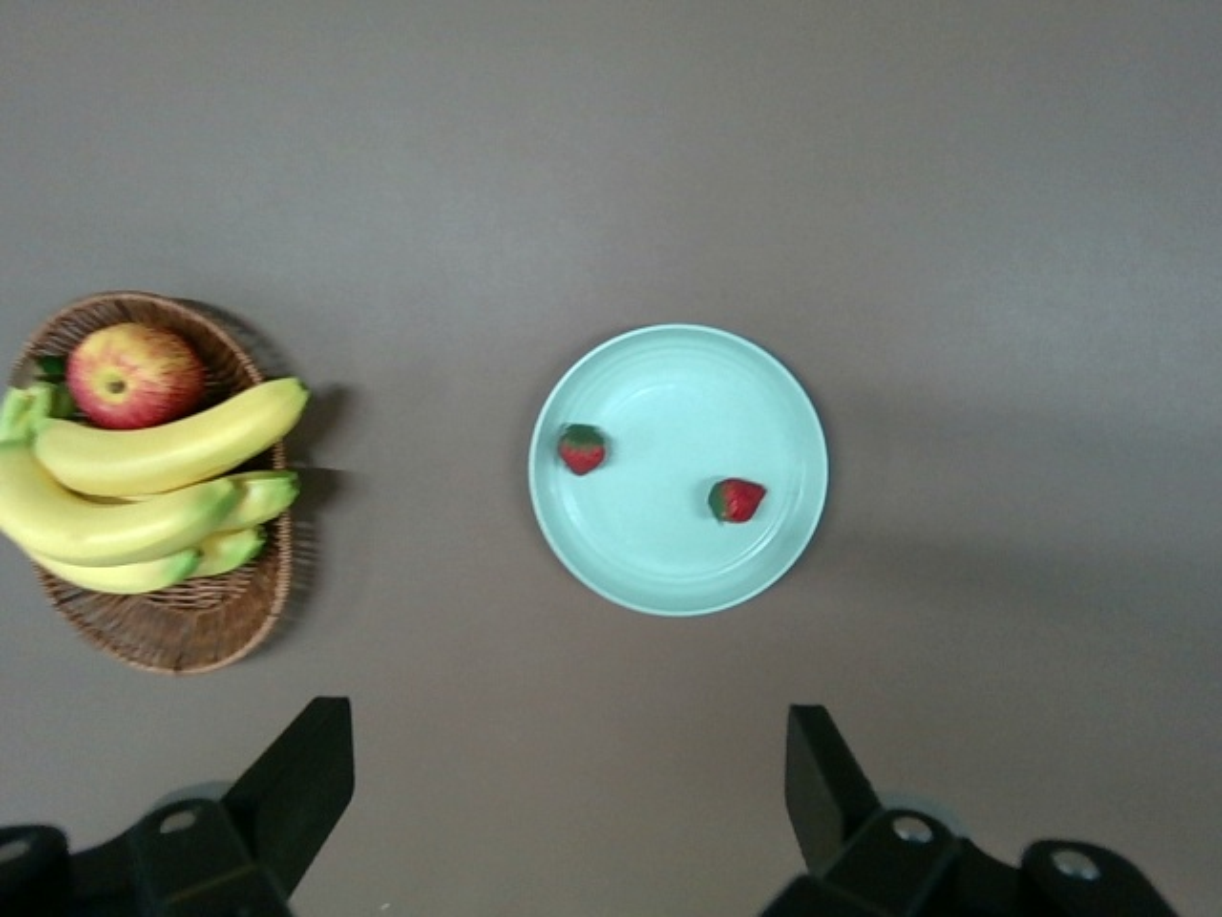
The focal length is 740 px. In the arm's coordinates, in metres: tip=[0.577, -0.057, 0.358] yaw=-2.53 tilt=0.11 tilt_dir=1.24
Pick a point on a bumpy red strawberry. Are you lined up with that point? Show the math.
Bumpy red strawberry: at (736, 497)
Going straight down, the gripper lands at: (647, 477)
Error right in the image ≈ 0.061 m
Error up in the image ≈ -0.010 m
Image right, in the arm's axes = (cos(yaw), sin(yaw)) = (cos(-2.53), sin(-2.53)) = (-0.819, -0.574)
Image up, in the arm's axes = (-sin(yaw), cos(yaw)) = (0.574, -0.819)
Move = error right × image right + error up × image up = 0.061 × (-0.819, -0.574) + (-0.010) × (0.574, -0.819) = (-0.056, -0.027) m
Target = tip + move = (0.577, -0.057) + (-0.056, -0.027) = (0.521, -0.084) m
Distance to move = √((-0.056)² + (-0.027)²) = 0.062 m
Lined up (within 0.02 m)? 0.062 ≥ 0.02, so no
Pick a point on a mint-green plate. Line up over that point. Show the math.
Mint-green plate: at (694, 405)
Going straight down, the gripper lands at: (647, 477)
Error right in the image ≈ 0.033 m
Error up in the image ≈ 0.050 m
Image right, in the arm's axes = (cos(yaw), sin(yaw)) = (cos(-2.53), sin(-2.53)) = (-0.819, -0.574)
Image up, in the arm's axes = (-sin(yaw), cos(yaw)) = (0.574, -0.819)
Move = error right × image right + error up × image up = 0.033 × (-0.819, -0.574) + 0.050 × (0.574, -0.819) = (0.002, -0.060) m
Target = tip + move = (0.577, -0.057) + (0.002, -0.060) = (0.579, -0.117) m
Distance to move = √(0.002² + (-0.060)²) = 0.060 m
Already lined up (within 0.02 m)? 0.060 ≥ 0.02, so no
